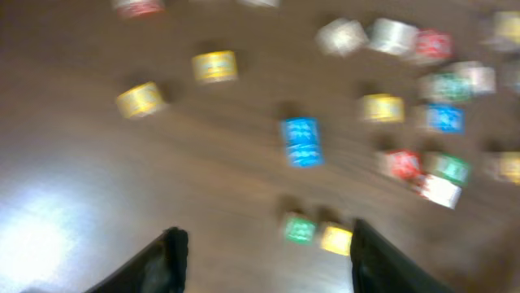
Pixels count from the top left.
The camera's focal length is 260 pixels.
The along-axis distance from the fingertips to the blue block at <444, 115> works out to 0.26 m.
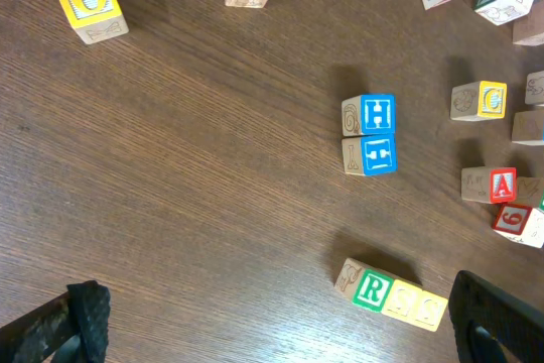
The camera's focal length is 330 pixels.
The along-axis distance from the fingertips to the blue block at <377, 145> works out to 0.17 m.
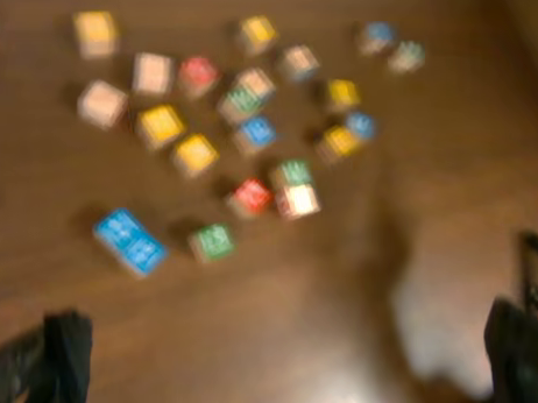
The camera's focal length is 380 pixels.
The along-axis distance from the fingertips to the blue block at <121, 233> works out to 0.23 m.
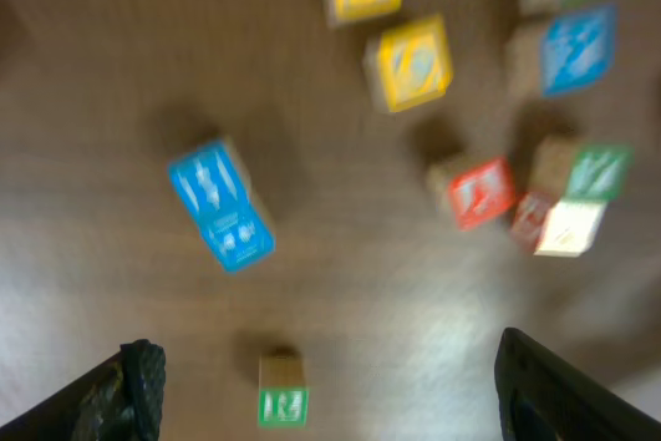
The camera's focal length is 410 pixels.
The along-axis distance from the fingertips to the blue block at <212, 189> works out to 0.11 m.
